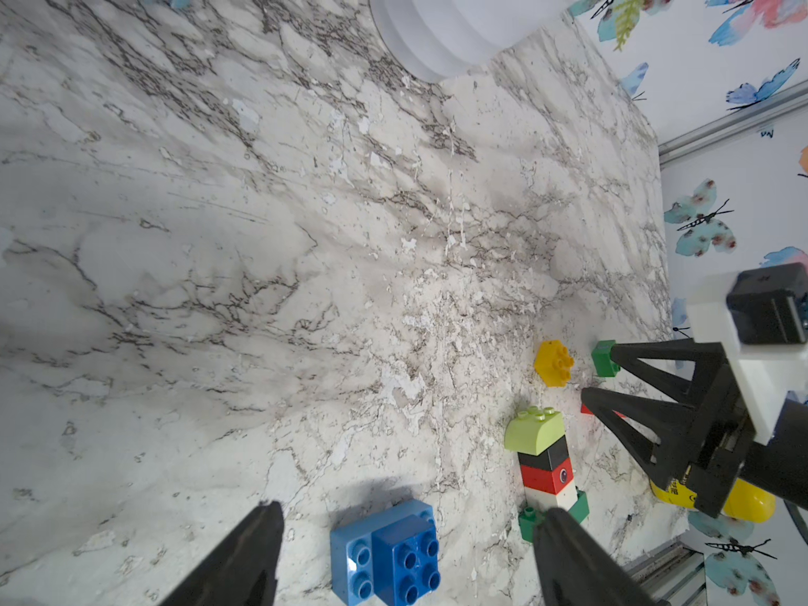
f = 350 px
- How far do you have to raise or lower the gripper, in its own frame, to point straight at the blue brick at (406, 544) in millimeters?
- 100 mm down.
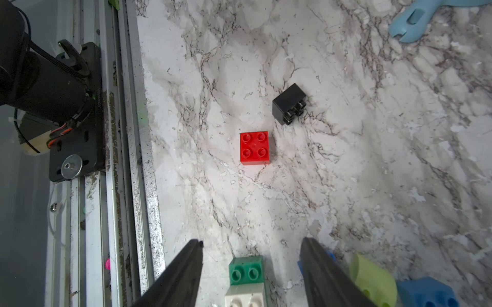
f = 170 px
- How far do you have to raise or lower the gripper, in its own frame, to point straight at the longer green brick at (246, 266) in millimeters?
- 74 mm down.
